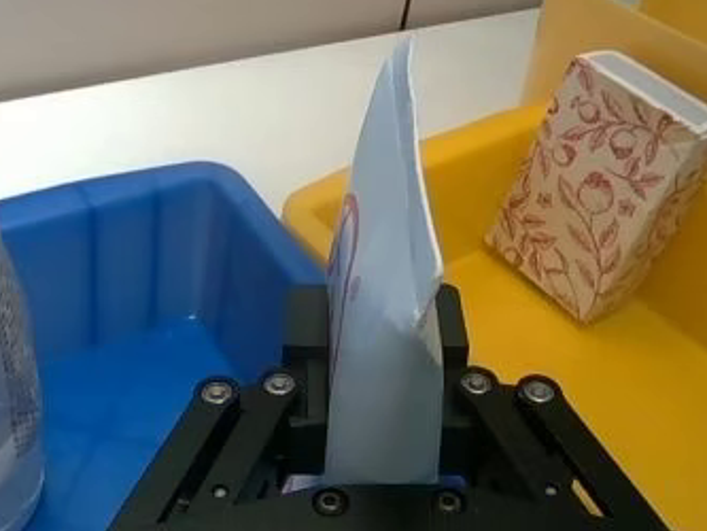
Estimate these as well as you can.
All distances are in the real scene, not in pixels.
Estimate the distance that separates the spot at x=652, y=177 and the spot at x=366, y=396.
21.2 cm

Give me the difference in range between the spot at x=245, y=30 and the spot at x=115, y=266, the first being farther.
20.1 cm

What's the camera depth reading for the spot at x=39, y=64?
40.2 cm

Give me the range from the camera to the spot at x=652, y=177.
32.0 cm

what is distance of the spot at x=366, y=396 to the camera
14.9 cm

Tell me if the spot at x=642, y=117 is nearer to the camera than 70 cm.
Yes

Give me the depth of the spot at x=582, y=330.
36.2 cm

